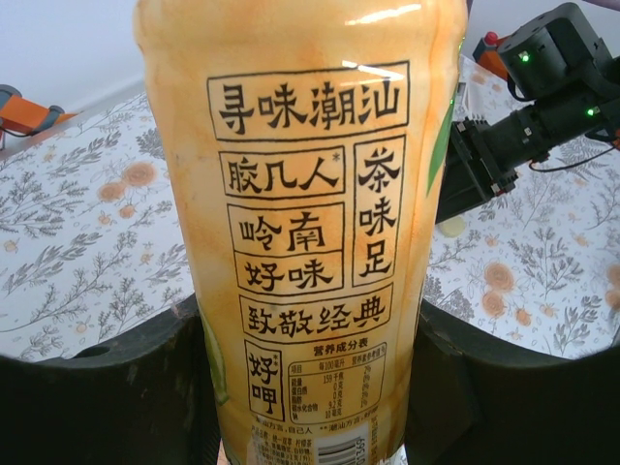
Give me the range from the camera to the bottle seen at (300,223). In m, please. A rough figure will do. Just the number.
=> 0.07
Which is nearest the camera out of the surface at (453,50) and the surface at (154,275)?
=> surface at (453,50)
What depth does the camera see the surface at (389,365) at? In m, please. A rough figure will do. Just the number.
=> 0.09
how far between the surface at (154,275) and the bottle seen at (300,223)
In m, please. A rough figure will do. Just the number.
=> 0.40
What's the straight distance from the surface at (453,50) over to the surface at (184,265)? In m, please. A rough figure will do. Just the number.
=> 0.41
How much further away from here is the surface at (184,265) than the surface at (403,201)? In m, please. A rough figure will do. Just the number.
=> 0.36
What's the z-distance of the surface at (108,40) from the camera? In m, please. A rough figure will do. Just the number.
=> 0.52
